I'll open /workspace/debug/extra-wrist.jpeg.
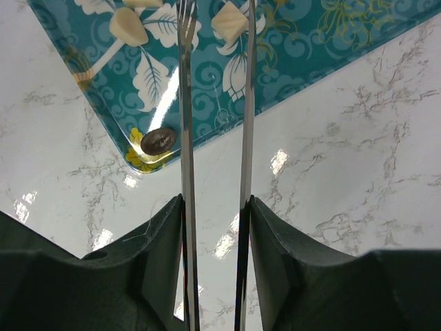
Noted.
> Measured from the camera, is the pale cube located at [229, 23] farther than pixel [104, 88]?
no
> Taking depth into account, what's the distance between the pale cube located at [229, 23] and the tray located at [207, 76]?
about 5.0 centimetres
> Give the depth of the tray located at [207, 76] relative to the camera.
about 25.8 centimetres
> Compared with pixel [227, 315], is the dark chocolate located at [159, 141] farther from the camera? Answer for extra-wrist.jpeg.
no
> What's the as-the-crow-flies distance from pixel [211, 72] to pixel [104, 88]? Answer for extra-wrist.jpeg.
about 11.2 centimetres
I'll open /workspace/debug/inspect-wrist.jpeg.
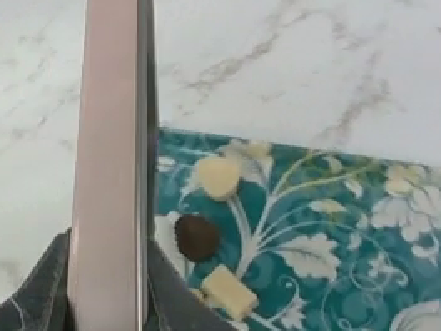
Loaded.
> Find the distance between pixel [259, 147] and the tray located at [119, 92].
about 37.5 centimetres
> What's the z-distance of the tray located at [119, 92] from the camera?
about 12.6 centimetres
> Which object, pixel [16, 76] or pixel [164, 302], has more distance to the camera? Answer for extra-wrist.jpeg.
pixel [16, 76]
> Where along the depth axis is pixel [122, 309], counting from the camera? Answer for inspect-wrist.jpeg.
about 10.3 centimetres
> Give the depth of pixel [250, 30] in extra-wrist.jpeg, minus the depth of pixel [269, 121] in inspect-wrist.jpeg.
-28.6 centimetres
